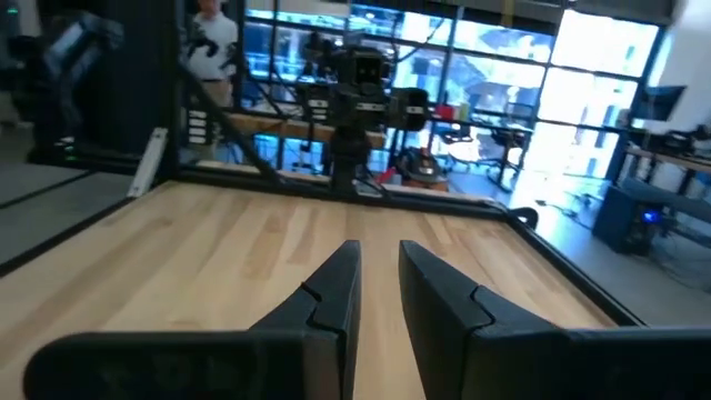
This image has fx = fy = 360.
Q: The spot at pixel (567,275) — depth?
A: Approximately 23 in.
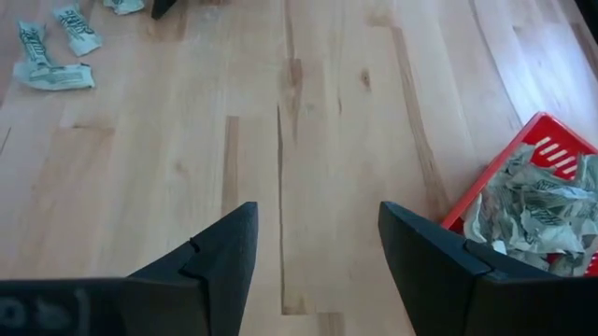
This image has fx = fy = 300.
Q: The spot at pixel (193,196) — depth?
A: Approximately 9 in.
